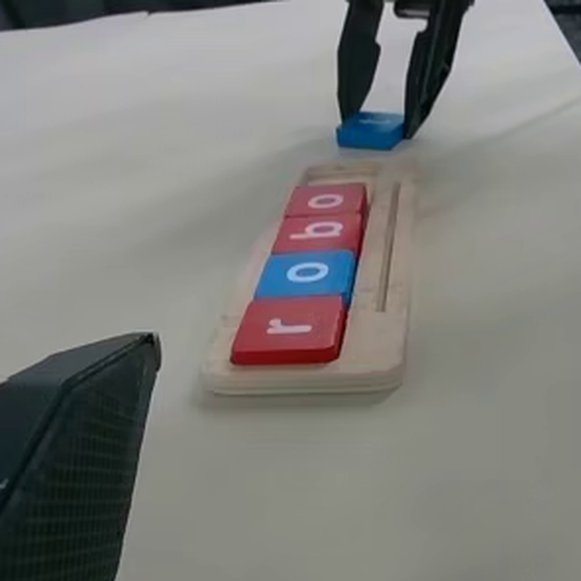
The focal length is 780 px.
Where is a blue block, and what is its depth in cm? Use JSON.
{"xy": [324, 271], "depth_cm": 25.5}
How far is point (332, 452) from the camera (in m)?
0.199
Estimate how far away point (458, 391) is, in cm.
21.4
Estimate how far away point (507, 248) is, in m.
0.280
